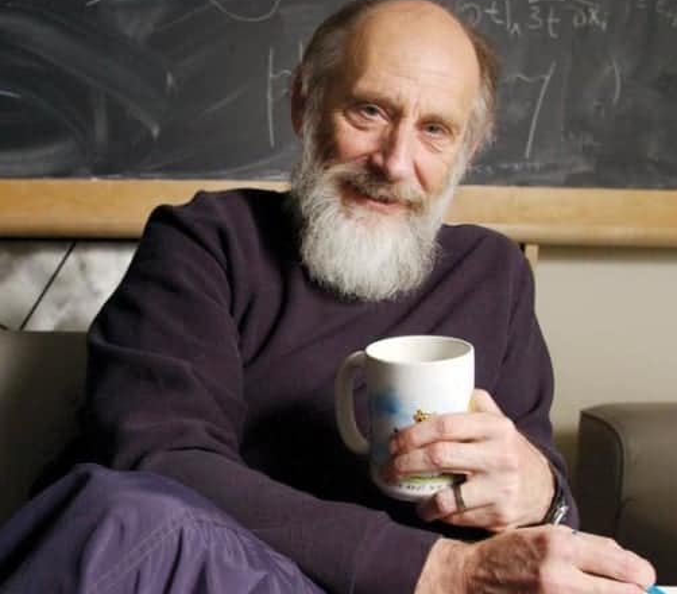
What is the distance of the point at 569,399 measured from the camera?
1832 mm

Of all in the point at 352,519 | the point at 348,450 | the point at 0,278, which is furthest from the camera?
the point at 0,278

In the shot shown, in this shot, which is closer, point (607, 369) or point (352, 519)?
point (352, 519)

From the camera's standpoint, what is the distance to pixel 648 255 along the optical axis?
71.2 inches

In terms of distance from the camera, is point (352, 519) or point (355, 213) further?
point (355, 213)

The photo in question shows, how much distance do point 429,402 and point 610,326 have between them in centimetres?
110

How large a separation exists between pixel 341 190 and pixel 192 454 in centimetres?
42

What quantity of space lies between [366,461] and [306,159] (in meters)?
0.40

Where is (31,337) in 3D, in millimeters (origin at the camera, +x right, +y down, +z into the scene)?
(-447, 59, 1292)

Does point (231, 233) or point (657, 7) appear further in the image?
point (657, 7)

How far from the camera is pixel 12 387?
4.05 feet

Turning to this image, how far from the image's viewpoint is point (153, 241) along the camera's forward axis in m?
1.11

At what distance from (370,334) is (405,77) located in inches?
12.9

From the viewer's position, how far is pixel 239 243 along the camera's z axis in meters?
1.13

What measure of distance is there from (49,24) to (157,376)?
994mm

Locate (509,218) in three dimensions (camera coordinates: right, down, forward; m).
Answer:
(0.34, -0.16, 1.81)

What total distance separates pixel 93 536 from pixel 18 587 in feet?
0.22

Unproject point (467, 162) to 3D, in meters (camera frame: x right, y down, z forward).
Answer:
(0.19, -0.19, 1.31)

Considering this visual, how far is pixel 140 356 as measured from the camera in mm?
966

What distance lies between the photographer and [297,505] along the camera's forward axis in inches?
33.8

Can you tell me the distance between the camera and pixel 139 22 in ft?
5.57

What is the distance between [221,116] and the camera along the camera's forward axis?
5.66 ft

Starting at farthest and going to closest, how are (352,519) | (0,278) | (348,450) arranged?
1. (0,278)
2. (348,450)
3. (352,519)
